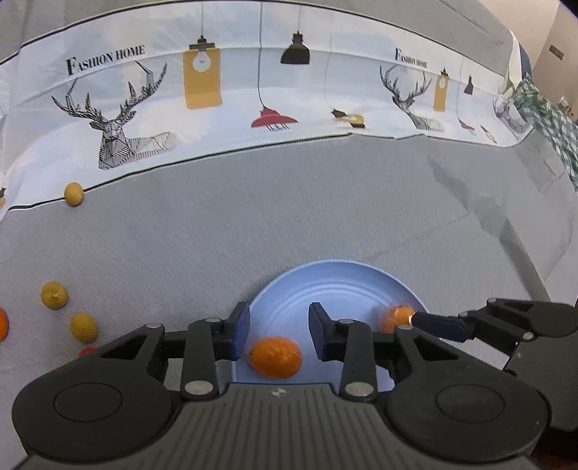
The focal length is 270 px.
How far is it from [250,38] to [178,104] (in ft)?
0.534

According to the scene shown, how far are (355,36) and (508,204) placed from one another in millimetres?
485

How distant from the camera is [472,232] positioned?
369 millimetres

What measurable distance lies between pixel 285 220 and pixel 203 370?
24.6 centimetres

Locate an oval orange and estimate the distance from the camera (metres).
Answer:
(276,357), 0.188 metres

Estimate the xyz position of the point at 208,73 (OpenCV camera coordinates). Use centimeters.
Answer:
(-13.0, -26.6, 37.4)

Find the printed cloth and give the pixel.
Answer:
[251,82]

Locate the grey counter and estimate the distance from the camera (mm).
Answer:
(251, 225), 293 mm

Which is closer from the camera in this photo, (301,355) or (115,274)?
(301,355)

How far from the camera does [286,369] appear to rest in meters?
0.187

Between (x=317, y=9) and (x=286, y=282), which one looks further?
(x=317, y=9)

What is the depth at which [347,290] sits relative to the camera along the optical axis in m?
0.261

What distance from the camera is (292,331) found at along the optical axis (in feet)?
0.752

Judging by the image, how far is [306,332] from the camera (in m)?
0.232

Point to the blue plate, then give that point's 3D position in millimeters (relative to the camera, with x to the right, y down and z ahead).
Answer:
(335,280), at (45, 43, 259)

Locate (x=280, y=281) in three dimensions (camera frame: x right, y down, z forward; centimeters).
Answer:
(-0.7, 4.0, 23.5)

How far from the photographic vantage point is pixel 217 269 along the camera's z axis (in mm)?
257

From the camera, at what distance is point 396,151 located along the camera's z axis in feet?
1.445

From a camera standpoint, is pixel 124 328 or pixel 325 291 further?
pixel 325 291

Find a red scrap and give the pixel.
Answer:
(86, 350)

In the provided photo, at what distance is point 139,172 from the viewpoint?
11.95 inches

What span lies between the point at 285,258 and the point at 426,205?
24.5cm
